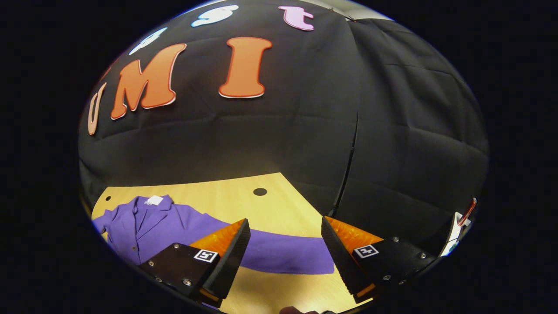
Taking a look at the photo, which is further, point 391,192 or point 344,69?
point 391,192

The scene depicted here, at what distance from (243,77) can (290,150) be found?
1.273 feet

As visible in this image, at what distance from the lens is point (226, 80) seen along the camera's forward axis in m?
0.363

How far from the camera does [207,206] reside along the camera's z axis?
1.345 ft

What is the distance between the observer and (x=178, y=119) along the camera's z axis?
368mm

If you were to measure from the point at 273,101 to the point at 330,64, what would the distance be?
326 mm

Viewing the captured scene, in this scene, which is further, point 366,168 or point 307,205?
point 366,168

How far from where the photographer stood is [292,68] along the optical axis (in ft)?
1.355

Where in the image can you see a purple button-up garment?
(152, 229)

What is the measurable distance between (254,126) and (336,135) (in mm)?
378

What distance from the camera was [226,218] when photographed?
14.44 inches

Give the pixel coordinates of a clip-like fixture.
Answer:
(462, 220)

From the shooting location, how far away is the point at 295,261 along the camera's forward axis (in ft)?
0.749

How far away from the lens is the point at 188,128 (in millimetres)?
404

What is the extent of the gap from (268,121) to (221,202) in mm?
378

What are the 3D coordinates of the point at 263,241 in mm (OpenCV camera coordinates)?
(-40, 223, 289)

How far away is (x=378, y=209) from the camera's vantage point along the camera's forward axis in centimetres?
58.2

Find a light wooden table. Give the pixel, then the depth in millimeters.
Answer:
(244, 201), 463 millimeters

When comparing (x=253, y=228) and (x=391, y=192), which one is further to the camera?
(x=391, y=192)

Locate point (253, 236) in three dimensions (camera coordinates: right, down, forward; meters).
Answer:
(-0.066, 0.217, 0.303)
